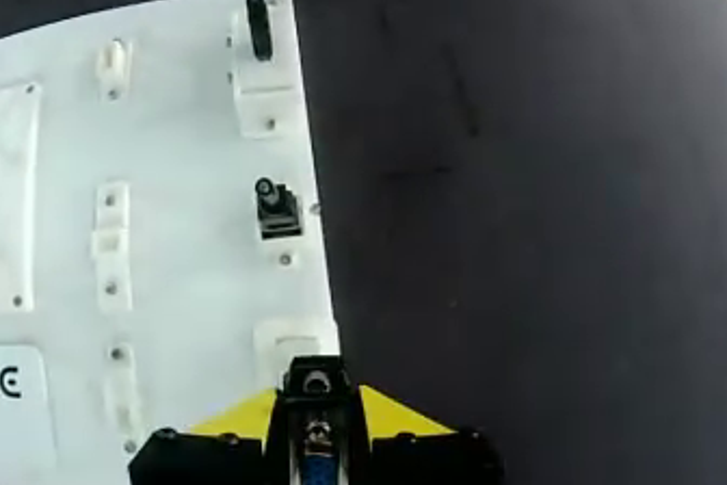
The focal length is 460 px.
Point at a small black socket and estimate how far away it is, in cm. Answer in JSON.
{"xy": [273, 206], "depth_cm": 17.7}
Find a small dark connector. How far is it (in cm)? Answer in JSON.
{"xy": [314, 470], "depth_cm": 9.9}
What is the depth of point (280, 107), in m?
0.20
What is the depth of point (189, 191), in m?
0.20
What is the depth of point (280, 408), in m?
0.10
